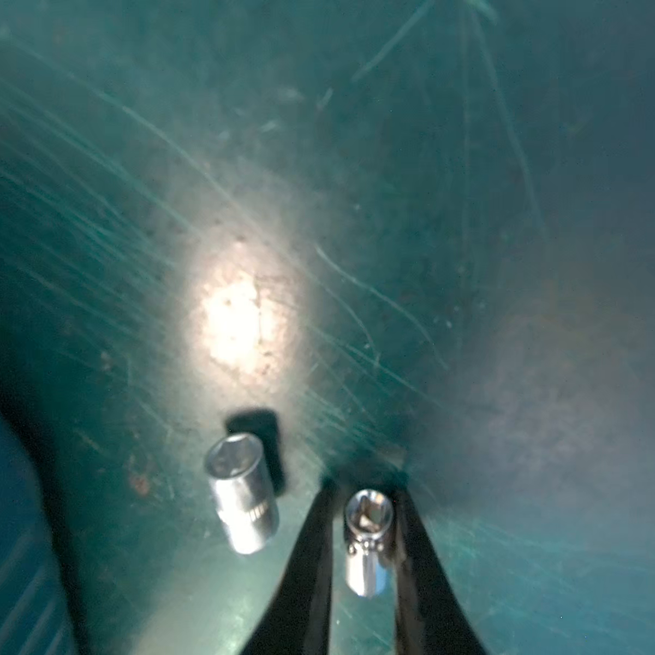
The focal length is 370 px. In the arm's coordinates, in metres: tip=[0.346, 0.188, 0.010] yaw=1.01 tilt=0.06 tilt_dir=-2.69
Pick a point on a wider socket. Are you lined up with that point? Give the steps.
Wider socket: at (240, 498)
Going straight down, the gripper lands at: (348, 527)
Error right in the picture ≈ -0.022 m
Error up in the picture ≈ 0.022 m
Picture right, in the arm's axes = (cos(yaw), sin(yaw)) = (cos(1.01), sin(1.01)) = (0.532, 0.847)
Picture up, in the arm's axes = (-sin(yaw), cos(yaw)) = (-0.847, 0.532)
Move = error right · picture right + error up · picture up = -0.022 · (0.532, 0.847) + 0.022 · (-0.847, 0.532) = (-0.030, -0.007) m
Goal = tip + move = (0.346, 0.188) + (-0.030, -0.007) = (0.316, 0.181) m
Length of the move = √((-0.030)² + (-0.007)²) = 0.031 m
Lined up (within 0.02 m)? 0.031 ≥ 0.02, so no
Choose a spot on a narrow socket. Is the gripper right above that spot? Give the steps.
Narrow socket: at (366, 539)
Going straight down, the gripper lands at: (348, 527)
Error right in the picture ≈ 0.005 m
Error up in the picture ≈ 0.008 m (as if seen from straight overhead; perspective puts the point's pixel below the landing spot)
Picture right, in the arm's axes = (cos(yaw), sin(yaw)) = (cos(1.01), sin(1.01)) = (0.532, 0.847)
Picture up, in the arm's axes = (-sin(yaw), cos(yaw)) = (-0.847, 0.532)
Move = error right · picture right + error up · picture up = 0.005 · (0.532, 0.847) + 0.008 · (-0.847, 0.532) = (-0.004, 0.008) m
Goal = tip + move = (0.346, 0.188) + (-0.004, 0.008) = (0.342, 0.196) m
Length of the move = √((-0.004)² + 0.008²) = 0.009 m
Lined up (within 0.02 m)? 0.009 < 0.02, so yes
